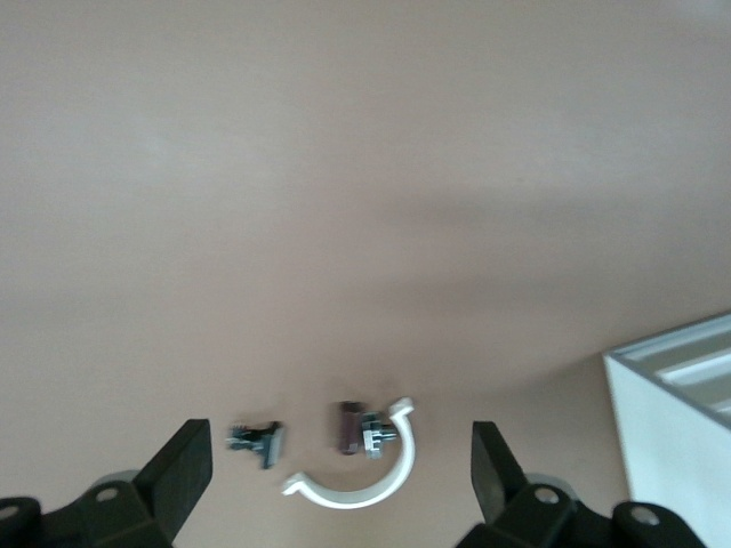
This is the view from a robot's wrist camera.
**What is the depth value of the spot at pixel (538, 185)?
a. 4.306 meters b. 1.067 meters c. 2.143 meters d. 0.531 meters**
d.

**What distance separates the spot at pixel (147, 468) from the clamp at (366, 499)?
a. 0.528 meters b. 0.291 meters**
a.

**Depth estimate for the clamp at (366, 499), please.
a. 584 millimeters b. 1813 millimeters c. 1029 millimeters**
a.

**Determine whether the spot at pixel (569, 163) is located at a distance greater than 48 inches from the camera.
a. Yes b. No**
b.

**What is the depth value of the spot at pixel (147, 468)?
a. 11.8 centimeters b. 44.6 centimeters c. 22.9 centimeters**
a.

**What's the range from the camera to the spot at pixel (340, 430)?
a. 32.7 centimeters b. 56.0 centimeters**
b.

